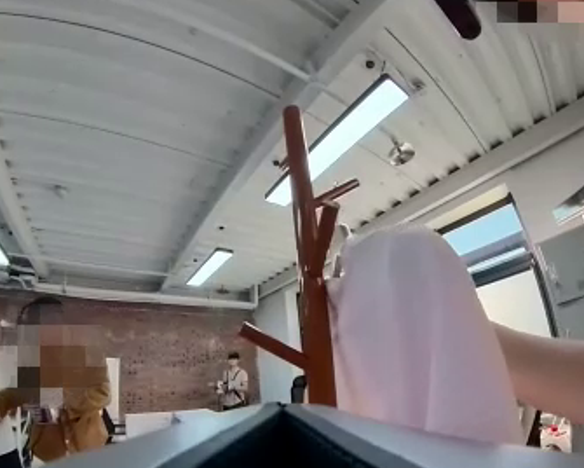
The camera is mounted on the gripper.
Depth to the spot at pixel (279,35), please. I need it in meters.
1.35

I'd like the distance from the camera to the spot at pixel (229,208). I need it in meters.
2.82

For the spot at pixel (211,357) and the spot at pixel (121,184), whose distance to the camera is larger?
spot at pixel (211,357)

